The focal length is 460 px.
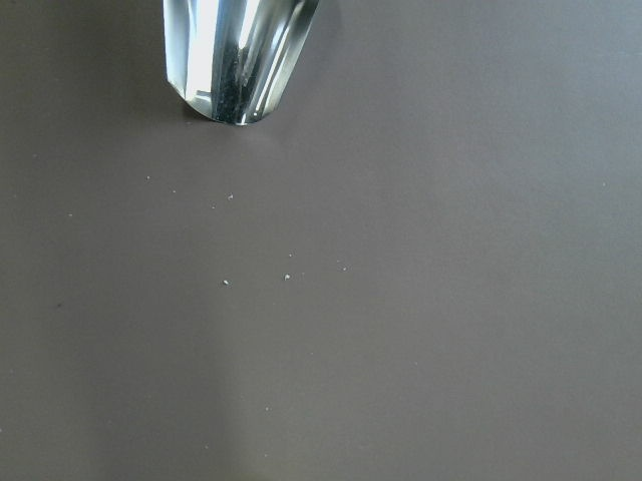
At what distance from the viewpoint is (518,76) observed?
0.312 m

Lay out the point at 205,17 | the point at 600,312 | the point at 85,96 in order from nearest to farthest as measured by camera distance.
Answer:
the point at 205,17
the point at 85,96
the point at 600,312

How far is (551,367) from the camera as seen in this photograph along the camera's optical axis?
318 millimetres

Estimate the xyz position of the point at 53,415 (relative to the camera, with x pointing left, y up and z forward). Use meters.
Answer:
(0.174, -0.115, 0.300)

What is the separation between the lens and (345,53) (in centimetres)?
30.5

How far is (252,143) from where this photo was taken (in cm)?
30.3

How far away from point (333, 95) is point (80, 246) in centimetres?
19.1

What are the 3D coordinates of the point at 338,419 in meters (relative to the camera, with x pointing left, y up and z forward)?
(-0.011, -0.121, 0.311)

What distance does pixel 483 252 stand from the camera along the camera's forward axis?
0.314 meters

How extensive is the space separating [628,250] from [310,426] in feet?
0.817

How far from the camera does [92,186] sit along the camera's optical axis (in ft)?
0.978

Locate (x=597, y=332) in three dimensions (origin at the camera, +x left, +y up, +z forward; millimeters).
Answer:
(-190, -64, 320)

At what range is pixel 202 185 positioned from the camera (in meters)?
0.302

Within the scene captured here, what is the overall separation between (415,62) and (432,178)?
3.07 inches

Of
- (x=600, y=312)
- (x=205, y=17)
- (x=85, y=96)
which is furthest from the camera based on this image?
(x=600, y=312)

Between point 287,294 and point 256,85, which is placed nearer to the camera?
point 256,85

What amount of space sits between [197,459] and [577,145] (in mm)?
331

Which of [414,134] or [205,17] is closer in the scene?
[205,17]

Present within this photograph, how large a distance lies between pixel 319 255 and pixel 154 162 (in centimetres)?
12.2

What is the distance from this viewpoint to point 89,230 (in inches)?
11.75

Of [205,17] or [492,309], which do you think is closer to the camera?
[205,17]

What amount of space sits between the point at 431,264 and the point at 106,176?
0.722ft

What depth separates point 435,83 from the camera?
30.9cm
